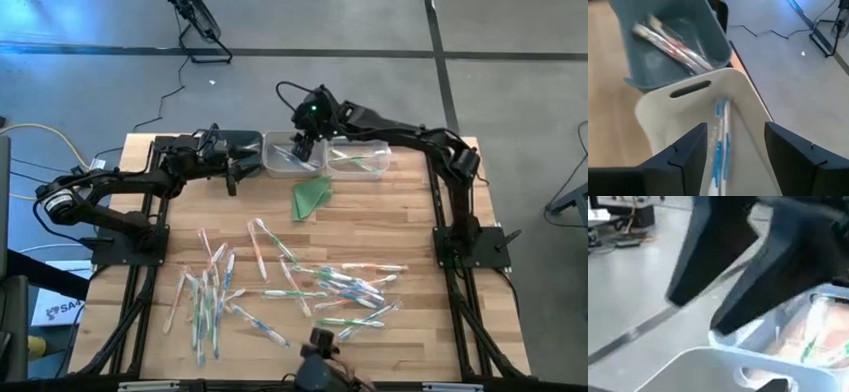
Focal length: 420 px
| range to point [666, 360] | 229.4 cm |
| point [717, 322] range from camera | 21.5 cm |
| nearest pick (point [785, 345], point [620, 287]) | point [785, 345] |
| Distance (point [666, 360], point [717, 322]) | 212.2 cm |
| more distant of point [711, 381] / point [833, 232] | point [711, 381] |
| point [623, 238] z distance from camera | 453.8 cm |
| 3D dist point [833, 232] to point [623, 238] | 447.2 cm |
